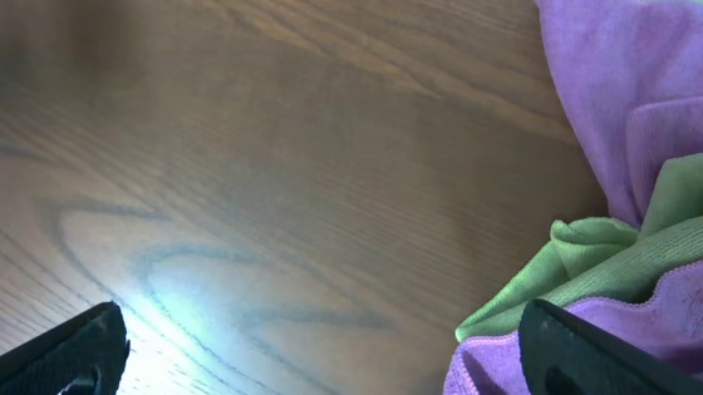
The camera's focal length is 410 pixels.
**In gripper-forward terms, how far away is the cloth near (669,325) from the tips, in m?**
Moving straight along its axis, the tool tip reaches the level of the cloth near (669,325) after 0.100 m.

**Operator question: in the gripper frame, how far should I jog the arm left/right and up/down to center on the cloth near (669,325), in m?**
The alignment correction needed for the cloth near (669,325) in the end effector's frame is 0.194 m right and 0.092 m down.

